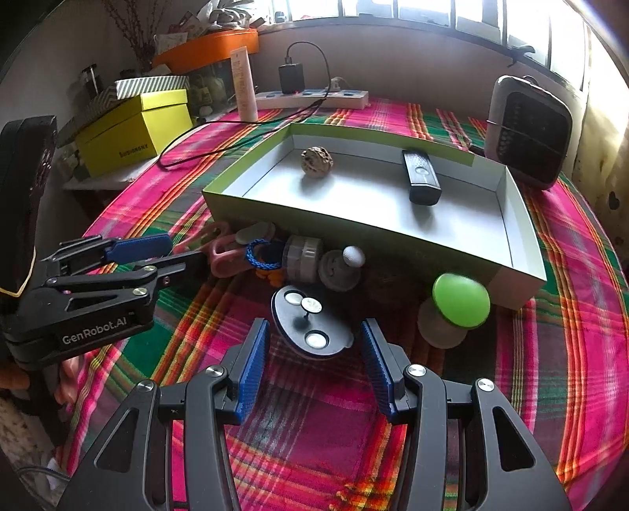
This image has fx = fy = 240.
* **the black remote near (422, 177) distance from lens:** 6.9 inches
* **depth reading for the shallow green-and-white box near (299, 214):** 5.6 inches
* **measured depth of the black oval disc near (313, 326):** 4.4 inches
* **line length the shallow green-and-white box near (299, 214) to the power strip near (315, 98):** 14.7 inches
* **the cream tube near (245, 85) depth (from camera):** 12.2 inches
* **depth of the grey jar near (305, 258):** 5.1 inches
